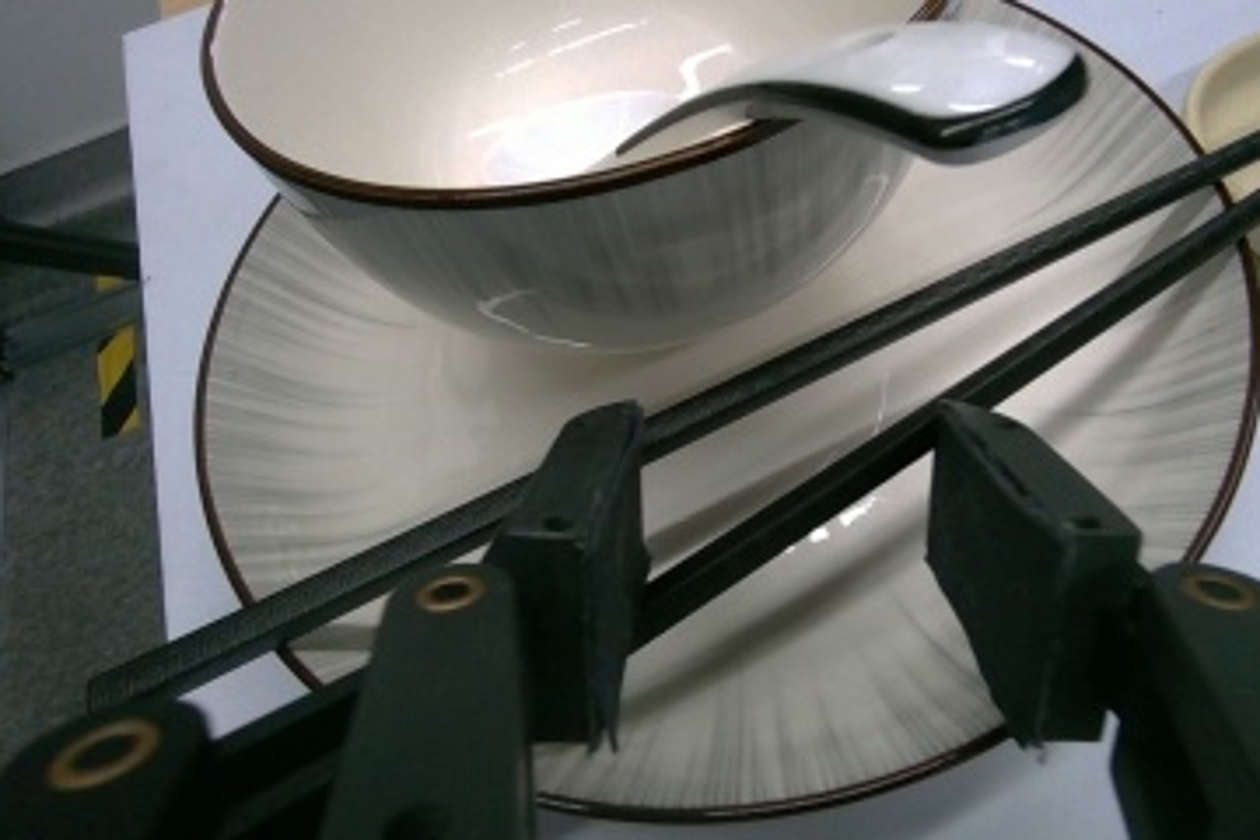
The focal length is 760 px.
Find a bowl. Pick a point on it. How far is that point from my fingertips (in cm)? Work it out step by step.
Where the fingertips would meet: pixel (775, 470), depth ≈ 11.4 cm
Bowl: pixel (428, 113), depth ≈ 14.5 cm
Forward = object depth - fingertip depth = 14.5 - 11.4 = 3.1 cm
Right of the fingertips ≈ -6.4 cm
Down from the fingertips ≈ -6.6 cm
Distance = √(forward² + right² + down²) = √(3.1² + (-6.4)² + (-6.6)²) = 9.7 cm
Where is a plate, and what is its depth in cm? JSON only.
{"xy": [806, 698], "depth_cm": 11.0}
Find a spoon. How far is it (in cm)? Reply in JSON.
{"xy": [953, 89], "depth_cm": 6.2}
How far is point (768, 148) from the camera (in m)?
0.087
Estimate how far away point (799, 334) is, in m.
0.152
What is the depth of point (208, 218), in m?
0.204
